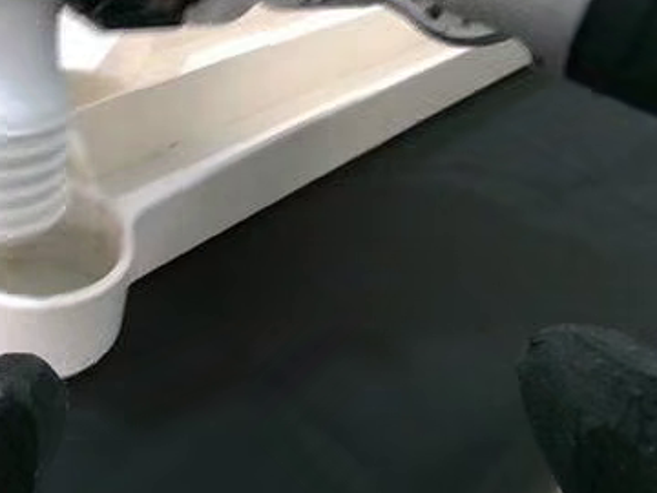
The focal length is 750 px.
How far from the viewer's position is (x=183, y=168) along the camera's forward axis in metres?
0.294

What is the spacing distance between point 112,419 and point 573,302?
0.744 ft

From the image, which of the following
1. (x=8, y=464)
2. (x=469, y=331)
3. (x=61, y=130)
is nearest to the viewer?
(x=8, y=464)

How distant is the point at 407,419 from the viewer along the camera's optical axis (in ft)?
0.958

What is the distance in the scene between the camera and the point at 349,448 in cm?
27.6

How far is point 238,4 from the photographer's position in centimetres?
18.6

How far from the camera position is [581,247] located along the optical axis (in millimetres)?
404

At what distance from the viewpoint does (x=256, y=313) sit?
1.012ft

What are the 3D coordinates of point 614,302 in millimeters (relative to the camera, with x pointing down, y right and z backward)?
(28, 138, -377)

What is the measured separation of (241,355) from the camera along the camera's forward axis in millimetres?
292

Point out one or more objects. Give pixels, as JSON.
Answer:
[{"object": "round corner socket", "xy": [31, 296]}]

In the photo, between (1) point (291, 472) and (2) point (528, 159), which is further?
(2) point (528, 159)

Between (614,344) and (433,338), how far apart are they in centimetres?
23.6

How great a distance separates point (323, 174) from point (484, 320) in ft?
0.339

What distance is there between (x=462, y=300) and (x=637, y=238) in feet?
0.423

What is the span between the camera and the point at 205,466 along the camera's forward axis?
0.831 feet

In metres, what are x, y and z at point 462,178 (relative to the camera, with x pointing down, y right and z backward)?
(-0.036, 0.072, -0.419)

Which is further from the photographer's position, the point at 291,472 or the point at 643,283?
the point at 643,283
